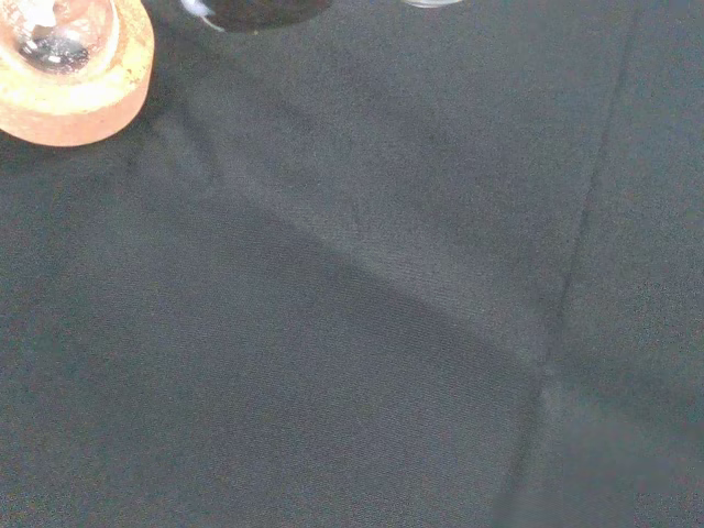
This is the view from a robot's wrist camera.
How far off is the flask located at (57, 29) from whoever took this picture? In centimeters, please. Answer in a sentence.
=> Along the camera's viewing axis, the flask located at (57, 29) is 26.8 cm out.
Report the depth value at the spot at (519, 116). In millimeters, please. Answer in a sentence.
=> The estimated depth of the spot at (519, 116) from the camera is 400 mm.
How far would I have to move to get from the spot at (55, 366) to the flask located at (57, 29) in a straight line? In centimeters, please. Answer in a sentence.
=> The spot at (55, 366) and the flask located at (57, 29) sit about 13.3 cm from each other.
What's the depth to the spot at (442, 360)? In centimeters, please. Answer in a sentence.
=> The z-distance from the camera to the spot at (442, 360) is 32.9 cm.
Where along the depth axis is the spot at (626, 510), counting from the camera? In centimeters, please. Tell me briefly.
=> The depth of the spot at (626, 510) is 34.2 cm.
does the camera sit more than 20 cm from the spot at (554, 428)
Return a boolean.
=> True
